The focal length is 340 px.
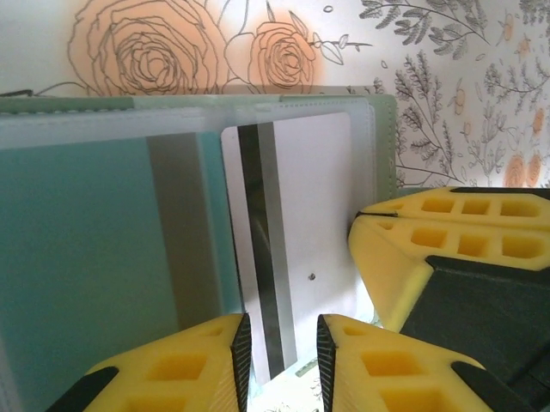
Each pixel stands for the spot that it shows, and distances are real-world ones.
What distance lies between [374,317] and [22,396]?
13.1 centimetres

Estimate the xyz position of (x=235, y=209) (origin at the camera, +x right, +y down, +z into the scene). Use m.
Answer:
(-0.012, 0.001, 0.096)

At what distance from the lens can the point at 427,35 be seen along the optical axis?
0.503 feet

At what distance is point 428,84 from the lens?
160mm

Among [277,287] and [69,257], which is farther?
[277,287]

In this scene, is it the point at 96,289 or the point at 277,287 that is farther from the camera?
the point at 277,287

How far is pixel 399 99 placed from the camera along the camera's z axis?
148mm

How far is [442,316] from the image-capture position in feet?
0.316

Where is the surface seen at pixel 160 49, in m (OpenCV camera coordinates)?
(-0.030, -0.040, 0.085)

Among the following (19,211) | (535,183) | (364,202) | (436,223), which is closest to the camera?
(19,211)

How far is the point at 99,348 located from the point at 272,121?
75 millimetres

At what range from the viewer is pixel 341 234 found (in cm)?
12.9

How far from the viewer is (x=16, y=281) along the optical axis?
67 mm

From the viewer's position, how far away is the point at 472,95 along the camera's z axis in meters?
0.188

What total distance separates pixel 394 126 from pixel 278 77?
0.212ft

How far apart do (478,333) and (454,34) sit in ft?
0.482

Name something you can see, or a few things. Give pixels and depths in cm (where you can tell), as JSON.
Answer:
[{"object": "card holder", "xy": [386, 145], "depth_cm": 14.3}, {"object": "teal card", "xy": [77, 257], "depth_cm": 7.2}, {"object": "white card", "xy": [308, 215], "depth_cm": 11.6}, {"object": "cloudy clear sleeve", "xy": [103, 129]}]

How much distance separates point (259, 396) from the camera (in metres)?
0.123
